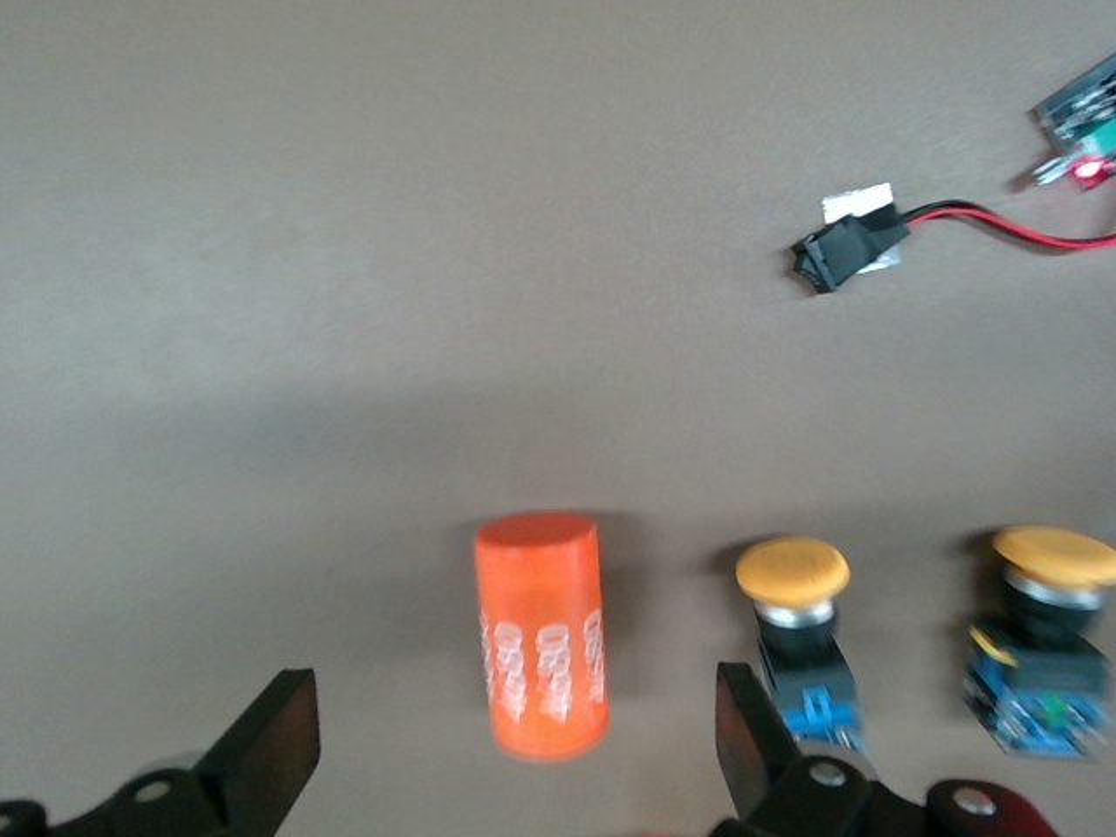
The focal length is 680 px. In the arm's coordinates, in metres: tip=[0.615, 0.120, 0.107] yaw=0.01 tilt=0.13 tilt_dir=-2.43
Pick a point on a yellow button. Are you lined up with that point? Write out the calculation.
Yellow button: pixel (796, 571)
Spot straight below the gripper: (553, 572)
Error right in the picture ≈ 0.086 m
Error up in the picture ≈ -0.006 m
Picture right, in the arm's axes = (cos(yaw), sin(yaw)) = (cos(0.01), sin(0.01)) = (1.000, 0.010)
Picture up, in the arm's axes = (-sin(yaw), cos(yaw)) = (-0.010, 1.000)
Move = error right * picture right + error up * picture up = 0.086 * (1.000, 0.010) + (-0.006) * (-0.010, 1.000) = (0.086, -0.005) m
Target = tip + move = (0.615, 0.120) + (0.086, -0.005) = (0.701, 0.115) m
Length of the move = sqrt(0.086^2 + (-0.005)^2) = 0.086 m
Lined up (within 0.02 m)? 0.086 >= 0.02, so no
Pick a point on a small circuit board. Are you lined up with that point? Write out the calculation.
Small circuit board: pixel (1078, 114)
Spot straight below the gripper: (553, 572)
Error right in the picture ≈ 0.182 m
Error up in the picture ≈ 0.152 m
Picture right, in the arm's axes = (cos(yaw), sin(yaw)) = (cos(0.01), sin(0.01)) = (1.000, 0.010)
Picture up, in the arm's axes = (-sin(yaw), cos(yaw)) = (-0.010, 1.000)
Move = error right * picture right + error up * picture up = 0.182 * (1.000, 0.010) + 0.152 * (-0.010, 1.000) = (0.180, 0.154) m
Target = tip + move = (0.615, 0.120) + (0.180, 0.154) = (0.795, 0.274) m
Length of the move = sqrt(0.180^2 + 0.154^2) = 0.237 m
Lined up (within 0.02 m)? 0.237 >= 0.02, so no
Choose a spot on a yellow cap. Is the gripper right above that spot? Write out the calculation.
Yellow cap: pixel (1064, 558)
Spot straight below the gripper: (553, 572)
Error right in the picture ≈ 0.180 m
Error up in the picture ≈ -0.002 m
Picture right, in the arm's axes = (cos(yaw), sin(yaw)) = (cos(0.01), sin(0.01)) = (1.000, 0.010)
Picture up, in the arm's axes = (-sin(yaw), cos(yaw)) = (-0.010, 1.000)
Move = error right * picture right + error up * picture up = 0.180 * (1.000, 0.010) + (-0.002) * (-0.010, 1.000) = (0.180, 0.000) m
Target = tip + move = (0.615, 0.120) + (0.180, 0.000) = (0.795, 0.120) m
Length of the move = sqrt(0.180^2 + 0.000^2) = 0.180 m
Lined up (within 0.02 m)? 0.180 >= 0.02, so no
